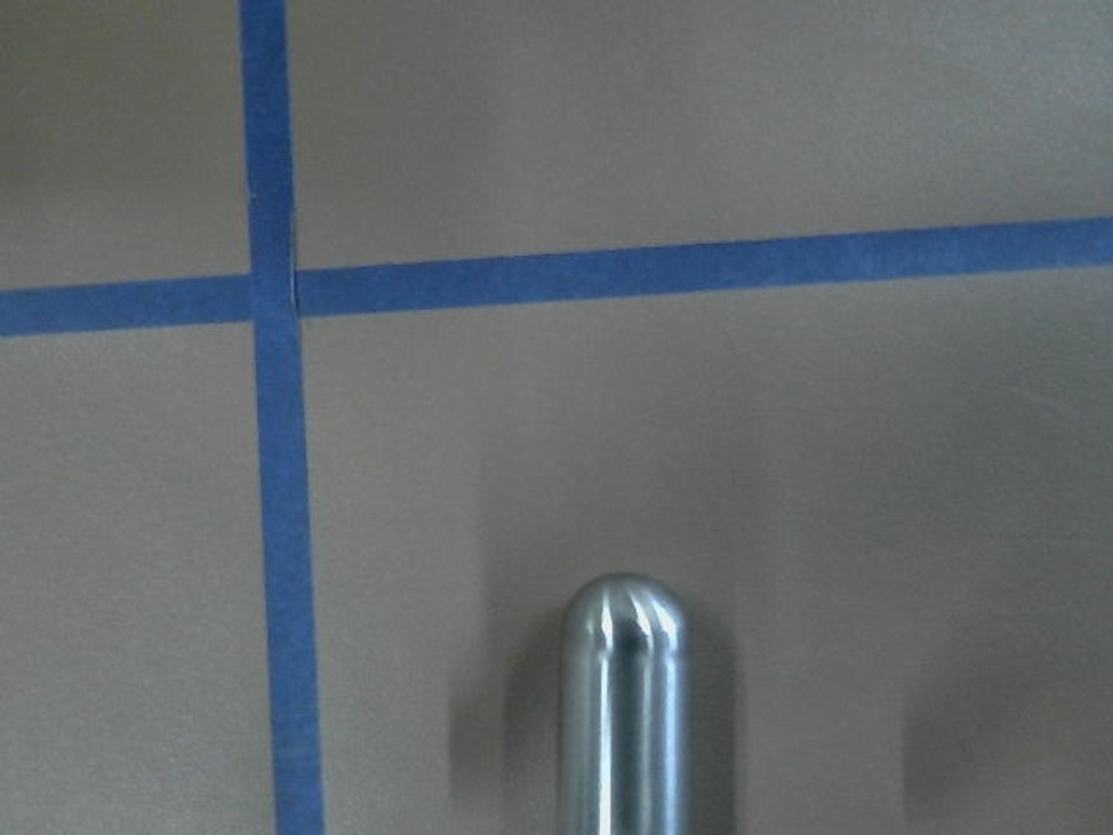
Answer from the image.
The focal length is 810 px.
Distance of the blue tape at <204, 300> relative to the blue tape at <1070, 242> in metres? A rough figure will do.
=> Around 0.18 metres.
